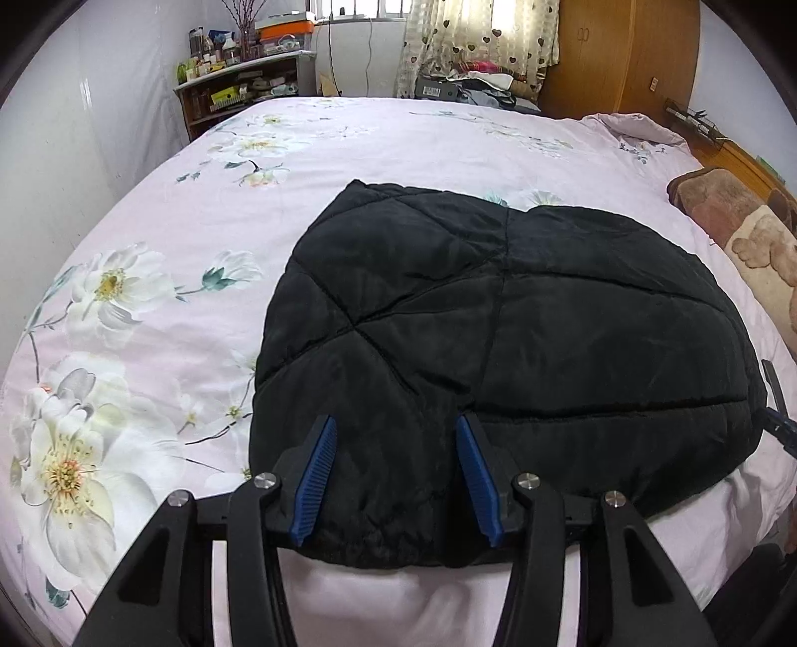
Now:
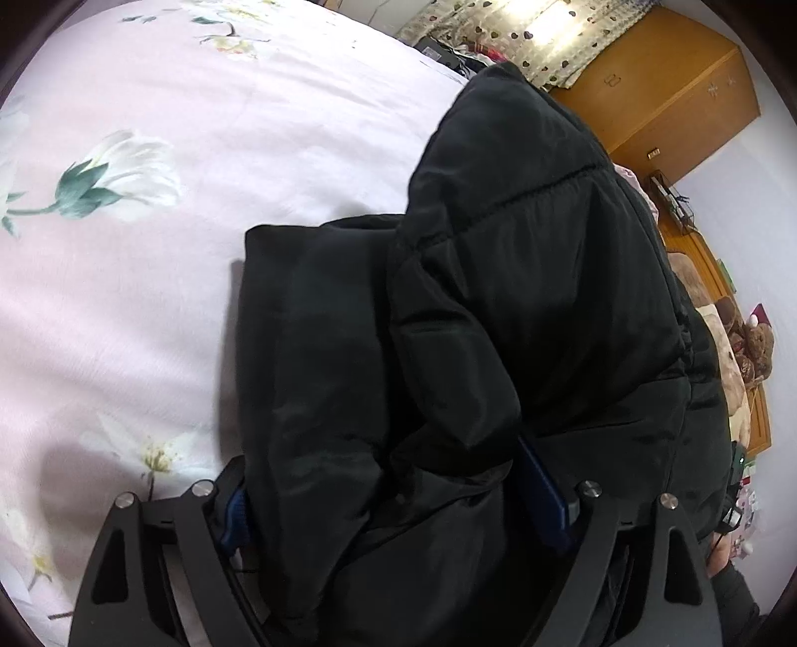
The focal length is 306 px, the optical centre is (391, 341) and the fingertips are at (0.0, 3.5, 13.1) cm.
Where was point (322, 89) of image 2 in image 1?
[324, 188]
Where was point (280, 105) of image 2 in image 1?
[301, 210]
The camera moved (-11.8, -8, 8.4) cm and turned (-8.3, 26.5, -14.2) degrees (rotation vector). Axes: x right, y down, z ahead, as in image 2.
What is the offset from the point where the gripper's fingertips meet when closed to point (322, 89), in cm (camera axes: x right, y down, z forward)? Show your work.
In image 1: (324, 188)
Lens distortion: too large to triangulate
Estimated depth ≈ 17.9 cm
Right of the camera ≈ -5.6 cm
Down from the camera ≈ -20.3 cm
From the fingertips = (right, down, depth) - fingertips = (-5.6, -20.3, 17.9) - (0.0, 3.5, 13.1) = (-5.6, -23.8, 4.8) cm
Between the fingers? no
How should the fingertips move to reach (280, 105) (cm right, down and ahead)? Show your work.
In image 1: (301, 210)
Lens distortion: too large to triangulate
Estimated depth ≈ 14.2 cm
Right of the camera ≈ -7.1 cm
Down from the camera ≈ -15.1 cm
From the fingertips = (right, down, depth) - fingertips = (-7.1, -15.1, 14.2) - (0.0, 3.5, 13.1) = (-7.1, -18.6, 1.1) cm
Between the fingers? no
